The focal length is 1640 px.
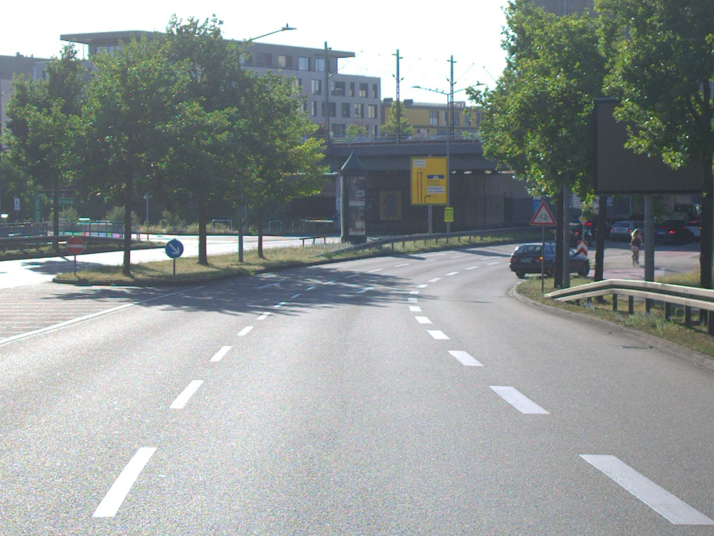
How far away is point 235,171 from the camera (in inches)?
2457

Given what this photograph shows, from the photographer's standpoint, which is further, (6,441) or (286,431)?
(286,431)

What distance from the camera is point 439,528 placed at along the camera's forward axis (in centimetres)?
898

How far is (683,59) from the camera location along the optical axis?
27.8m

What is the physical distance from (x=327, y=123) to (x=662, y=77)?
48439 millimetres

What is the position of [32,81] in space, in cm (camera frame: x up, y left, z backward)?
(871, 1523, -7695)

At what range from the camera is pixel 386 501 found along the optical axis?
9.91 metres

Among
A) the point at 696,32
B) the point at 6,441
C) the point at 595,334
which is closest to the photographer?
the point at 6,441

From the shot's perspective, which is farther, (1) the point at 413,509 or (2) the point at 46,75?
(2) the point at 46,75

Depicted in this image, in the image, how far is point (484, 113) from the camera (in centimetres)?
5291

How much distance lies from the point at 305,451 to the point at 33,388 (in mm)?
5451

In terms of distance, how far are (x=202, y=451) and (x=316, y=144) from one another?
213ft

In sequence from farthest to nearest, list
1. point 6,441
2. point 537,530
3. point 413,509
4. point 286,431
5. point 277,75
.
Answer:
point 277,75, point 286,431, point 6,441, point 413,509, point 537,530

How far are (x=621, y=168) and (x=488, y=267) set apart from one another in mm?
36482

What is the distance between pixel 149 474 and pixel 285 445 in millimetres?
1977

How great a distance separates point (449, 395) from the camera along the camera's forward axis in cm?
1694

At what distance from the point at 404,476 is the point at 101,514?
2.43 meters

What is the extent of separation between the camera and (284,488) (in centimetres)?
1044

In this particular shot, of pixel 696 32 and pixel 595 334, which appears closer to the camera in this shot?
pixel 696 32

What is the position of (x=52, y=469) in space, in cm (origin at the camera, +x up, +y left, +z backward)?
(-134, 204, -1095)

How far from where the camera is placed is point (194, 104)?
176 ft

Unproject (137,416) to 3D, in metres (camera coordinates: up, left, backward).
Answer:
(-1.29, 1.92, -14.37)

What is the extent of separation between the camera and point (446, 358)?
2246cm
